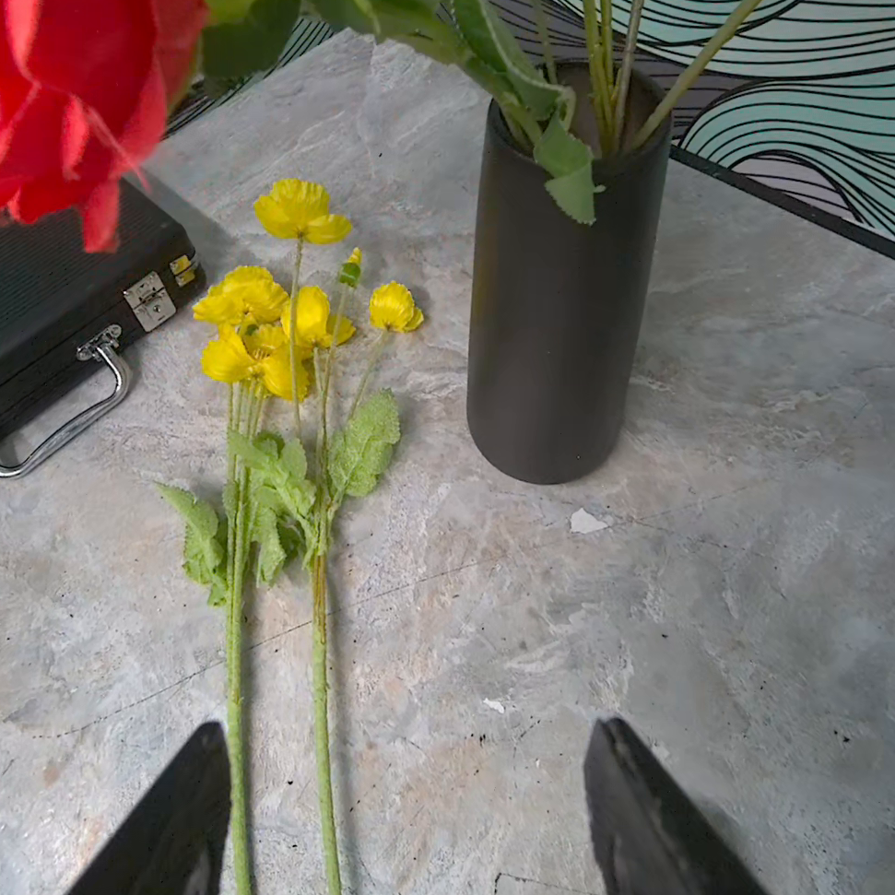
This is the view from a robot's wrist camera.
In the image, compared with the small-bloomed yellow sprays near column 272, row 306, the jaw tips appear lower.
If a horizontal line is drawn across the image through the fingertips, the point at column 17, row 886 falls below it.
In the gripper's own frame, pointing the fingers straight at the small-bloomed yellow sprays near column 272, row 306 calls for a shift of 100 mm left and 65 mm down.
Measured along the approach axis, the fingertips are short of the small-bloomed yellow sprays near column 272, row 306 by 402 mm.
